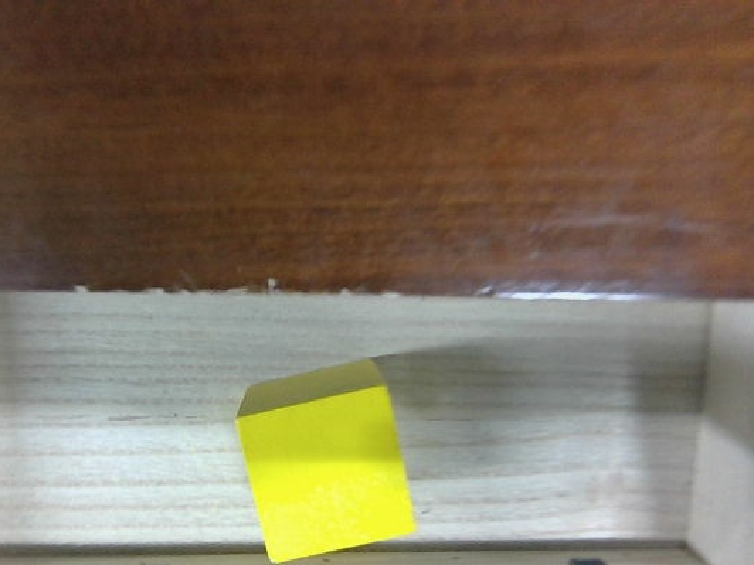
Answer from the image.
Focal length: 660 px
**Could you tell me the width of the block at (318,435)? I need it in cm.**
about 5.0 cm

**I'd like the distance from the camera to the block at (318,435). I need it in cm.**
about 21.5 cm

